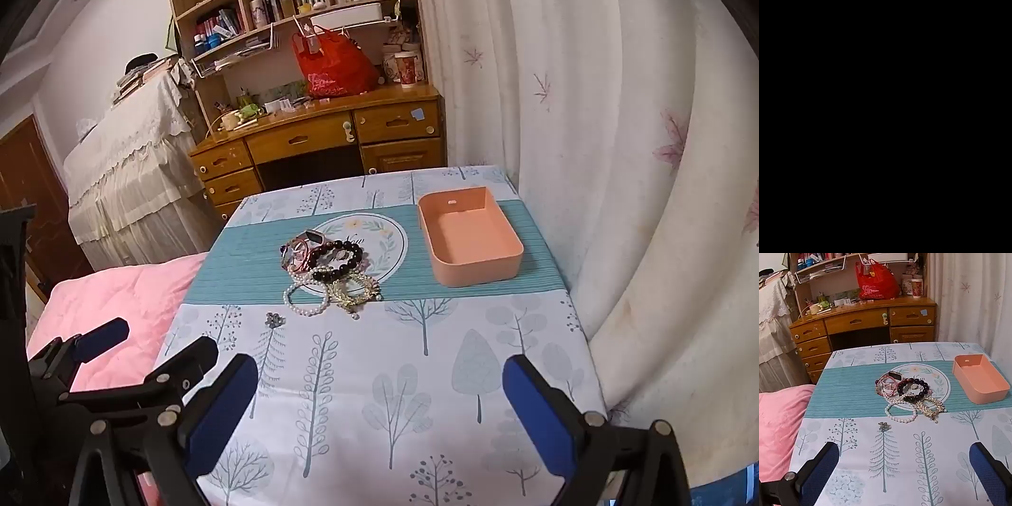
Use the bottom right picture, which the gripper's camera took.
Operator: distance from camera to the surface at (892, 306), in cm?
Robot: 103.1 centimetres
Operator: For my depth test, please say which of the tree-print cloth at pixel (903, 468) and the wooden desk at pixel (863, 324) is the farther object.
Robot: the wooden desk
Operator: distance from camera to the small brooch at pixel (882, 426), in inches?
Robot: 13.8 inches
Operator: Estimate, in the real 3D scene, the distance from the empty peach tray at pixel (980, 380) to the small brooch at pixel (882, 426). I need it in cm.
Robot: 34.1 centimetres
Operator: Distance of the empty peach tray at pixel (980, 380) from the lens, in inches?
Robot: 17.0 inches
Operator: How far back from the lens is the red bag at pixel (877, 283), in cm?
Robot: 101.9 centimetres
